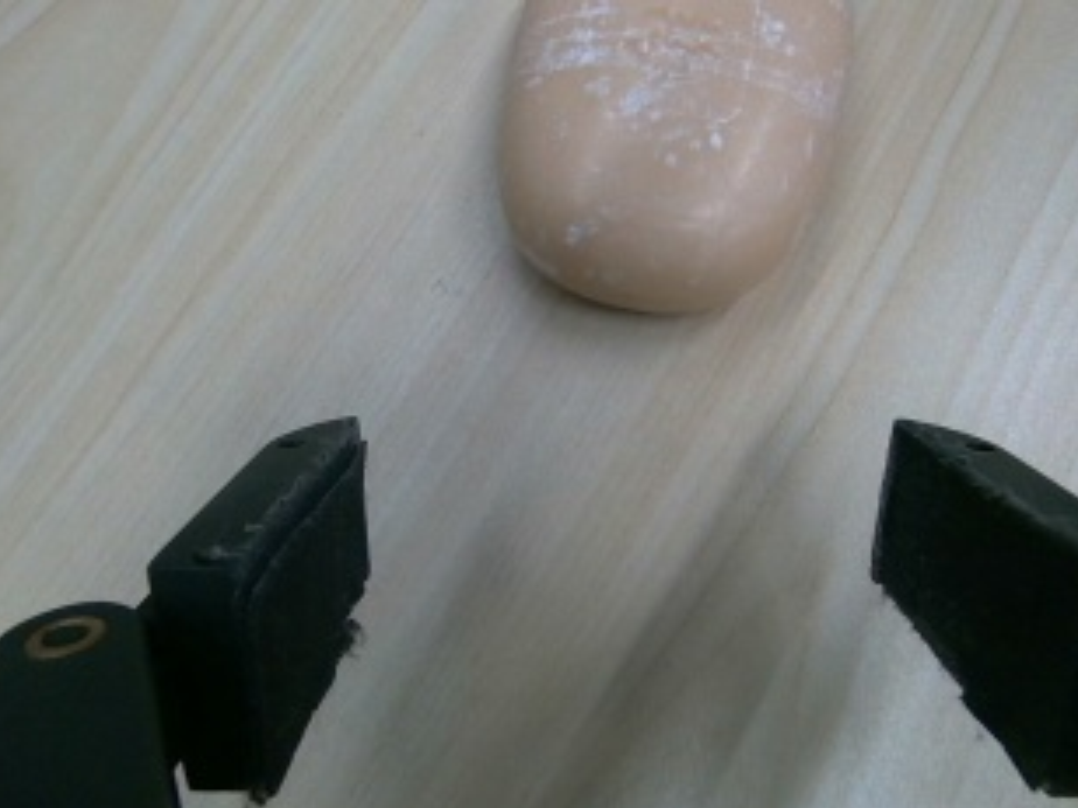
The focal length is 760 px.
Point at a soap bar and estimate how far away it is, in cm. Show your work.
Pixel: (673, 148)
Endpoints: (502, 157), (827, 157)
Apparent size = 827 - 502 = 325 px
Actual size ≈ 5.4 cm
Depth = focal length * actual size / apparent size = 760 * 5.4 / 325 = 12.6 cm
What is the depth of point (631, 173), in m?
0.118
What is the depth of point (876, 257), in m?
0.141
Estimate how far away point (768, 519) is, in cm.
13.1
